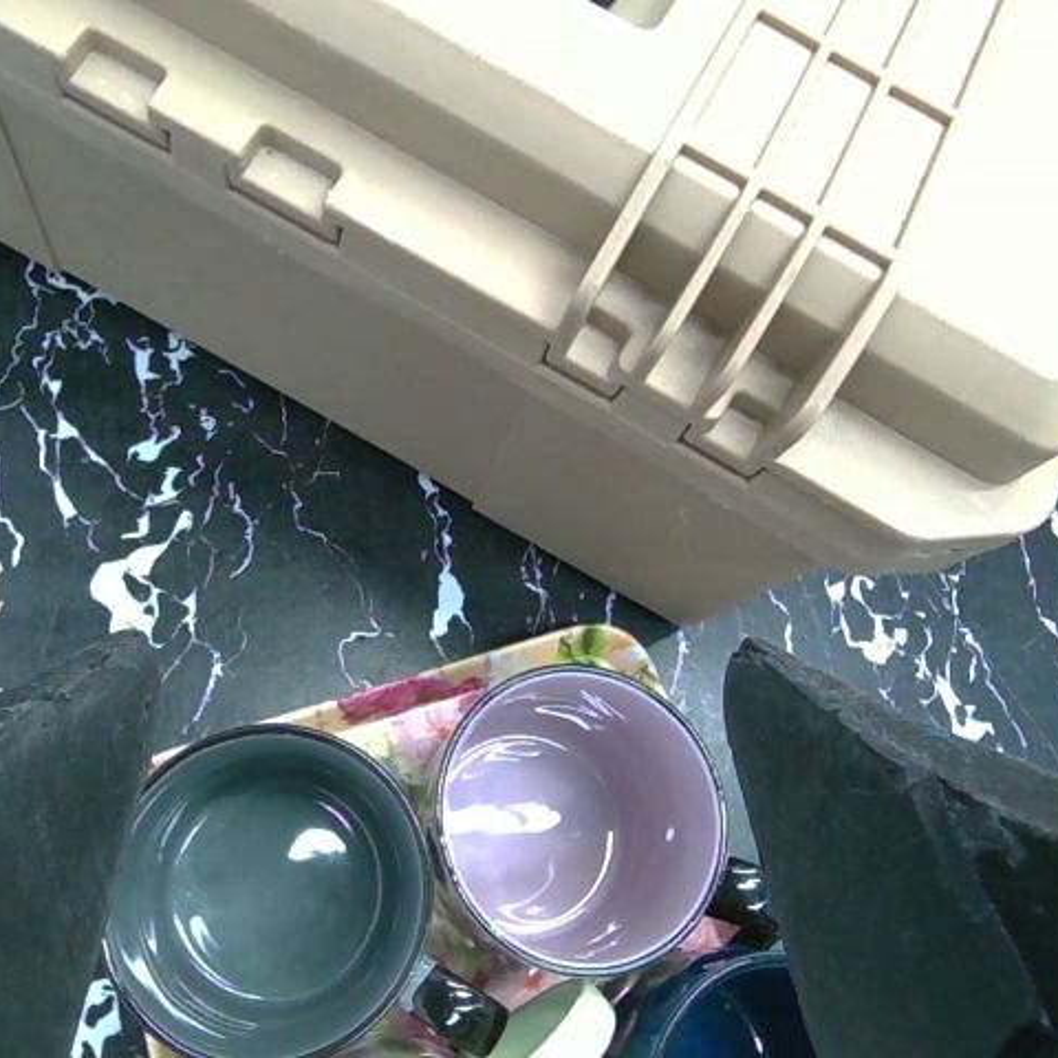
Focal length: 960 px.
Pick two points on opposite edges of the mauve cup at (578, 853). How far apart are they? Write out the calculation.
Physical size: about 8.8 cm
Edge pixels: (578, 666), (578, 977)
Size in pixels = 977 - 666 = 311 px
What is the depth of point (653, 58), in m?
0.211
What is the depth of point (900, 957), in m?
0.096
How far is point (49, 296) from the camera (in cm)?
40.3
